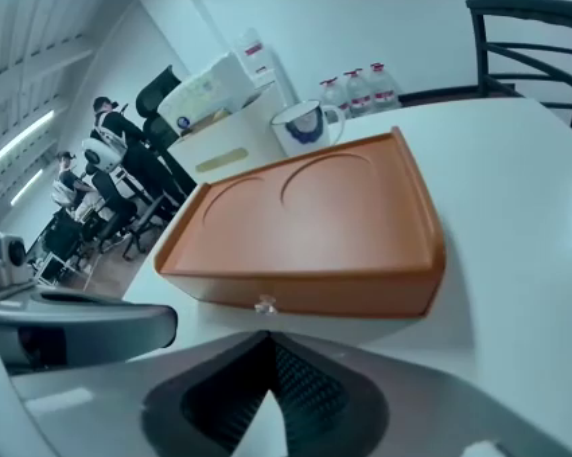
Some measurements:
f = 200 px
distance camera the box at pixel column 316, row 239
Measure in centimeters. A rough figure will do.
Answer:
14
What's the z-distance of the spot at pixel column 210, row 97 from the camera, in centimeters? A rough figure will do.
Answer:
26
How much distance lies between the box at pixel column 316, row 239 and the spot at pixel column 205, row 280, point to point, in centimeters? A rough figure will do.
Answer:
11
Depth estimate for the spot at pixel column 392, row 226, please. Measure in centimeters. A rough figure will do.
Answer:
12
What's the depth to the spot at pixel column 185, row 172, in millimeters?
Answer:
1137
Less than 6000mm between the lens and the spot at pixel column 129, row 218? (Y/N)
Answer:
Y
